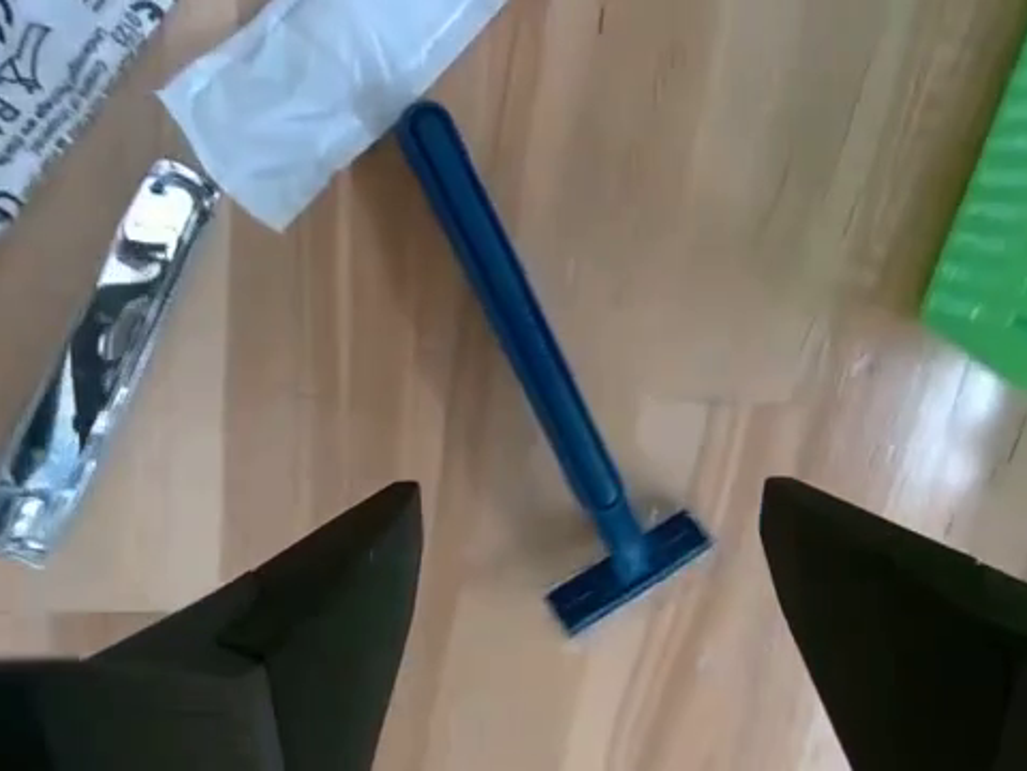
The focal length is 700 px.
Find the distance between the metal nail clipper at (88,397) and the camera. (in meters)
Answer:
I'd say 0.125 meters.
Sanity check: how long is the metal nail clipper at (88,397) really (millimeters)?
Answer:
Approximately 79 millimeters.
